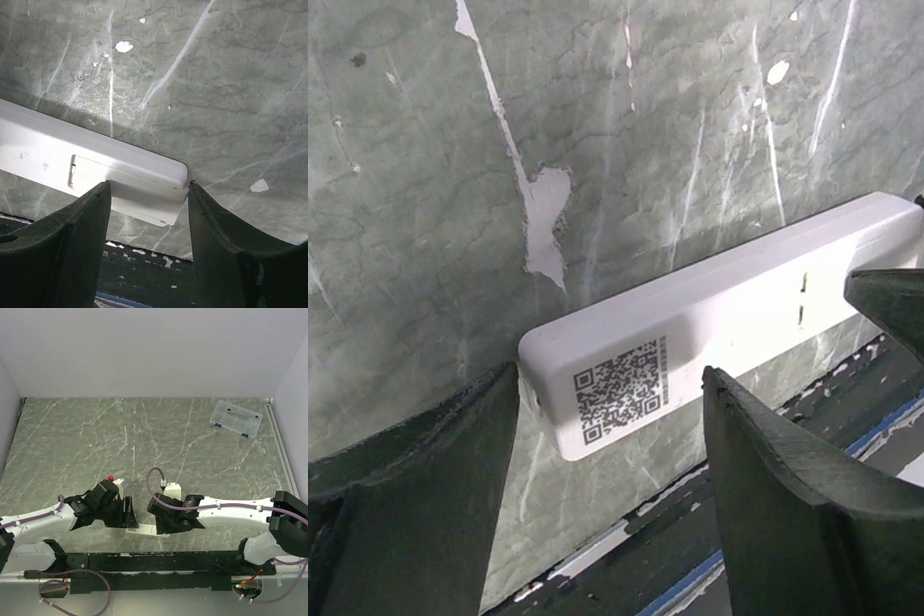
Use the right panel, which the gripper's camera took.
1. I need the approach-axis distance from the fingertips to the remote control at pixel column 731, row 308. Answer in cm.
2.1
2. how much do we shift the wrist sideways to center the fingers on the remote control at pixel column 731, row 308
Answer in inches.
right 1.4
